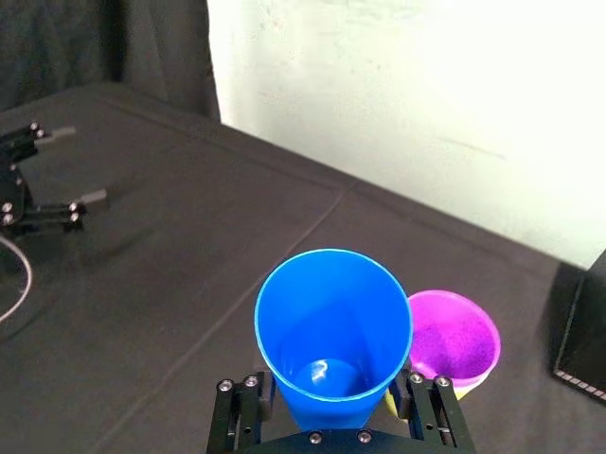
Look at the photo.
what's the real distance the surface at (142, 382) to the blue cup at (331, 321)
(A) 62.9 centimetres (B) 29.4 centimetres (C) 43.0 centimetres (D) 20.1 centimetres
(D) 20.1 centimetres
how far behind the blue cup at (331, 321), depth-wise, is the surface at (263, 116)?
(A) 162.8 centimetres (B) 75.0 centimetres
(B) 75.0 centimetres
closer to camera: the surface at (276, 429) or the surface at (510, 210)?
(A) the surface at (510, 210) (B) the surface at (276, 429)
(B) the surface at (276, 429)
what depth is the surface at (123, 217) at
(A) 10.0 centimetres (B) 21.1 centimetres (C) 44.5 centimetres
(C) 44.5 centimetres
Between the surface at (142, 382) and the surface at (444, 96), which is nearer the lens?
(A) the surface at (444, 96) (B) the surface at (142, 382)
(B) the surface at (142, 382)
what depth is the surface at (484, 169) at
(A) 66.5 centimetres (B) 36.1 centimetres
(A) 66.5 centimetres
Work out how far the surface at (484, 169) is from the surface at (444, 96).
(A) 31.3 centimetres (B) 65.4 centimetres (C) 7.2 centimetres (D) 15.0 centimetres
(D) 15.0 centimetres
